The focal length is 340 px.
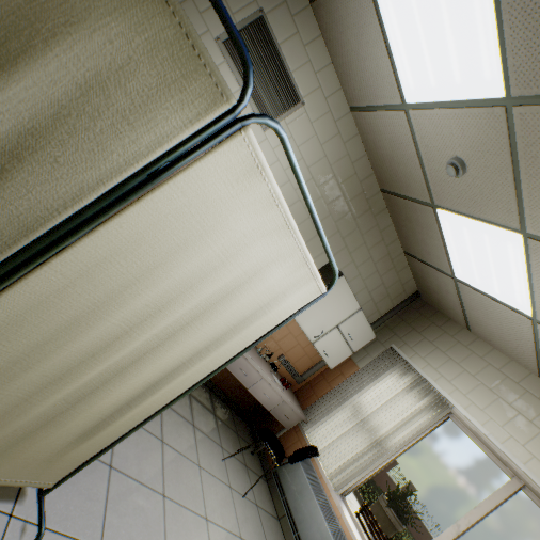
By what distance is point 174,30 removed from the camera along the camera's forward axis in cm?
86

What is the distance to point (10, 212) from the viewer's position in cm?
89

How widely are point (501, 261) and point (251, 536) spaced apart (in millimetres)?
3390

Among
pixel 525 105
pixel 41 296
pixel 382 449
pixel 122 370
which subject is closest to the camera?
pixel 41 296

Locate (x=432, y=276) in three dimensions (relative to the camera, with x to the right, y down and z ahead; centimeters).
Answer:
(214, 10, 432)

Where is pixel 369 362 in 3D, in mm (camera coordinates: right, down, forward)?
(1416, 1310, 4630)

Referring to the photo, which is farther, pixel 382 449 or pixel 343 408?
pixel 343 408

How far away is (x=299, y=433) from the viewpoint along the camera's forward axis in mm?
4496

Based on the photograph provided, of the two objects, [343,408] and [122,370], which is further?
[343,408]

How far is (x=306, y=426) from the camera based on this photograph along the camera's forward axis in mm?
4383

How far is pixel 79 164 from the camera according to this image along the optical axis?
891 mm

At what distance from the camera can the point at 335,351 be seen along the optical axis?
14.7ft

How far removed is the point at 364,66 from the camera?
3115 millimetres

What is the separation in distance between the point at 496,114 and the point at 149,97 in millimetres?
2213

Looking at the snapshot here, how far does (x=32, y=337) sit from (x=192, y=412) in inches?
117

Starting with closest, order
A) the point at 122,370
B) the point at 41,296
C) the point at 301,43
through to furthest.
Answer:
the point at 41,296
the point at 122,370
the point at 301,43

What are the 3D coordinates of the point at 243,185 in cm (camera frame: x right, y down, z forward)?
(-7, -25, 107)

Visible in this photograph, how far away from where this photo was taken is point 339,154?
3.96 meters

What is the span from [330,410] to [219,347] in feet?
11.5

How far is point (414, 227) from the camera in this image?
3993 mm

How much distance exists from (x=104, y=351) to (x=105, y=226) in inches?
18.5

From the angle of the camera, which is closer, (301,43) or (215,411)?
(301,43)

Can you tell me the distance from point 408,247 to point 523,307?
170cm
